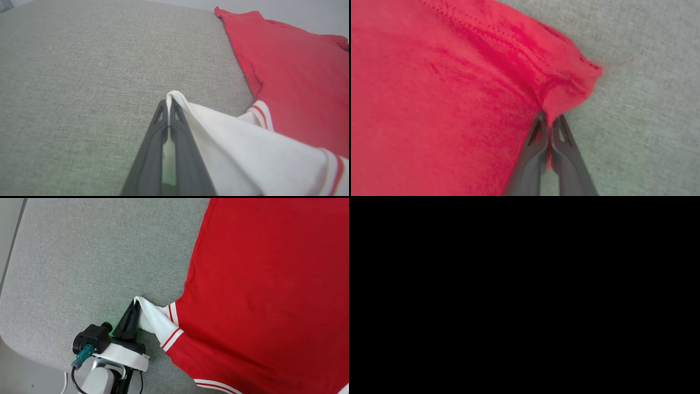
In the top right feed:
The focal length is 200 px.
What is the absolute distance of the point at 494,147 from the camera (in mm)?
106

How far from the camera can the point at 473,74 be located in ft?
0.356

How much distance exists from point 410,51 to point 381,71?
0.75 inches

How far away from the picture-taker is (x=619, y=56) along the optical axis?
102 mm

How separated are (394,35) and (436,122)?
52 millimetres

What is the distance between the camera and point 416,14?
10.9 cm

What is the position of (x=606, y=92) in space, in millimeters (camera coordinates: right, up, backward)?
(44, 3, -101)

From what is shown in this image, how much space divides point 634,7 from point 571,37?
0.134 ft

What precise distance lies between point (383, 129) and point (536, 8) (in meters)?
0.105

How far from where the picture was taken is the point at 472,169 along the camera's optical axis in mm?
105

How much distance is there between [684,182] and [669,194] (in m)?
0.011

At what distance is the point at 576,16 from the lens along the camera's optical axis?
0.104 metres

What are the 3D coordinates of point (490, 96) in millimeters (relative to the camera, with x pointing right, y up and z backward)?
(-19, 1, -108)

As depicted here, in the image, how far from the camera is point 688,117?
0.326 feet

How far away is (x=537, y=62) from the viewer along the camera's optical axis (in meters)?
0.099

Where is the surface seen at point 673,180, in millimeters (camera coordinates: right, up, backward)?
(85, -48, -99)

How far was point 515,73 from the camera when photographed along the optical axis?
0.105 m

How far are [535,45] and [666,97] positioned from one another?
7.9cm
